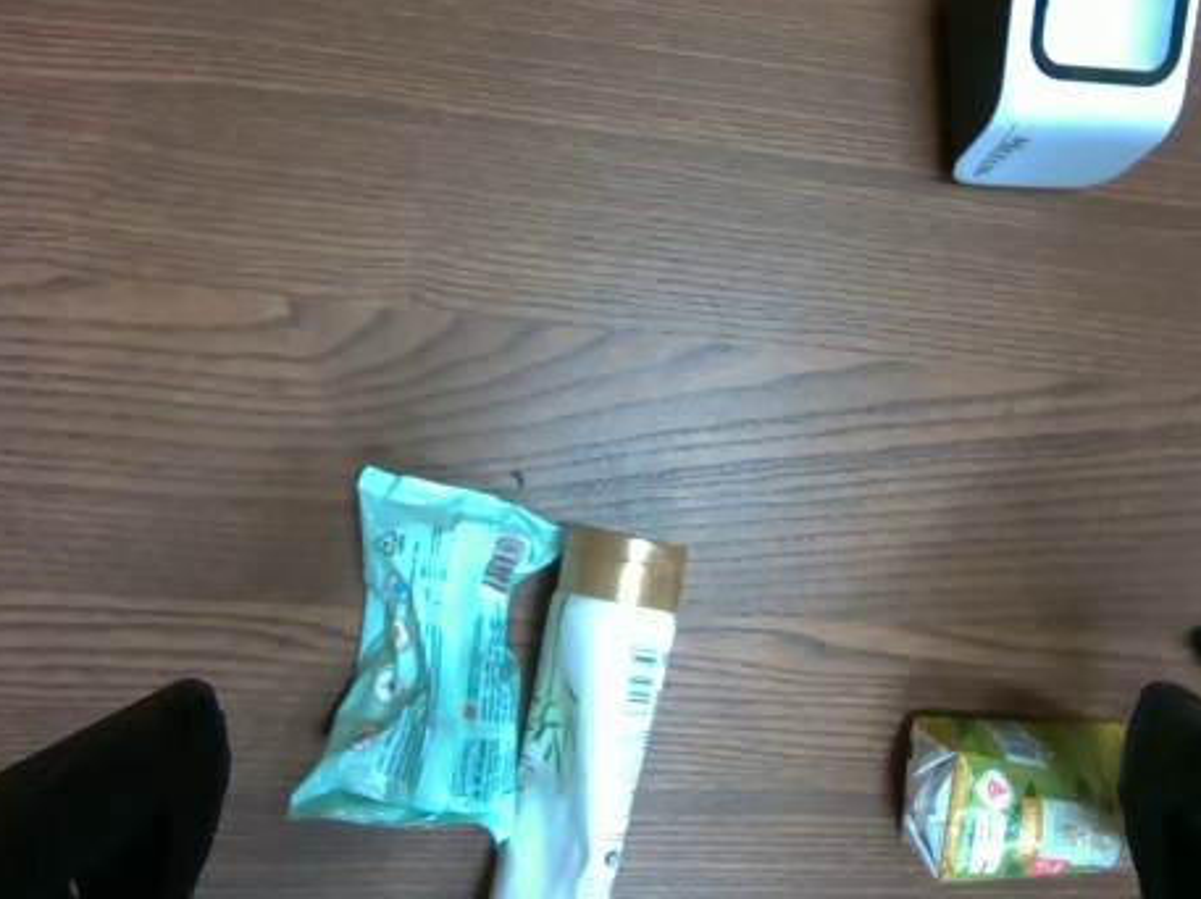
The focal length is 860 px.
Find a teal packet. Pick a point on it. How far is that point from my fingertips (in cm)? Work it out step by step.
Where the fingertips would meet: pixel (653, 730), depth ≈ 9.5 cm
Teal packet: pixel (413, 768), depth ≈ 30.4 cm
Ahead = object depth − fingertip depth = 30.4 − 9.5 = 20.9 cm
Right of the fingertips ≈ -8.8 cm
Down from the fingertips ≈ 8.8 cm
Total distance = √(ahead² + right² + down²) = √(20.9² + (-8.8)² + 8.8²) = 24.3 cm
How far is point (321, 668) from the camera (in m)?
0.331
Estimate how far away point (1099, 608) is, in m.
0.401
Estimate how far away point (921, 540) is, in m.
0.387
